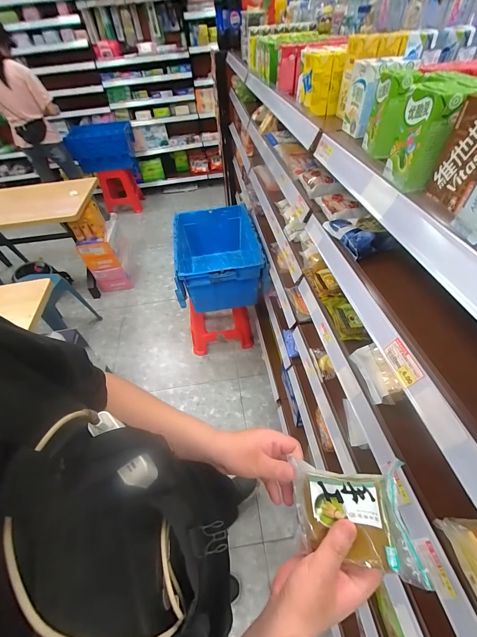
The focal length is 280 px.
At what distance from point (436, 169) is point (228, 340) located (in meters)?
1.693

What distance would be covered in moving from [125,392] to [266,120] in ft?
4.128

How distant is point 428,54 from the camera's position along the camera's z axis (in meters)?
0.472

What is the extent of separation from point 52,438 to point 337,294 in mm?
684

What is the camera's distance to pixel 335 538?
315 mm

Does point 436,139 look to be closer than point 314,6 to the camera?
Yes

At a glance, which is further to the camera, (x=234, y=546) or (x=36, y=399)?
(x=234, y=546)

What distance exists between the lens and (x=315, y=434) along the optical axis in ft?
3.474

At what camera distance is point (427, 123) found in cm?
32.7

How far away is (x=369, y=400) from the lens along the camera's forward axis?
57.5 cm

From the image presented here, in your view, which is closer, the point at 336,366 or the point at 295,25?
the point at 336,366

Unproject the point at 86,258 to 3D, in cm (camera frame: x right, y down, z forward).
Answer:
(-127.5, -50.2, 235.0)

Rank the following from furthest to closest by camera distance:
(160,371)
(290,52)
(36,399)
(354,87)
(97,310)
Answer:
1. (97,310)
2. (160,371)
3. (290,52)
4. (354,87)
5. (36,399)

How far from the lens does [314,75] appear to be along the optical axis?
61.0 cm

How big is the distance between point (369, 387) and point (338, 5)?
1339 millimetres

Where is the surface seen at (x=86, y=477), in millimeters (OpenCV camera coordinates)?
(-132, 137, 243)

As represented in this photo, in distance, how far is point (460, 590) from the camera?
0.390 meters

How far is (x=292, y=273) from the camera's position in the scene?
926 millimetres

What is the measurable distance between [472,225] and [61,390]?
0.443 metres

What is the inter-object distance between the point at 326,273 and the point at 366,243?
0.267 meters

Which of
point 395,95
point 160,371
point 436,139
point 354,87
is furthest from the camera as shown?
point 160,371

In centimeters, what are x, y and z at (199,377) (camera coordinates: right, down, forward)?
(-25.5, 38.4, 182.6)

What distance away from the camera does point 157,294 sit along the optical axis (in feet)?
8.268
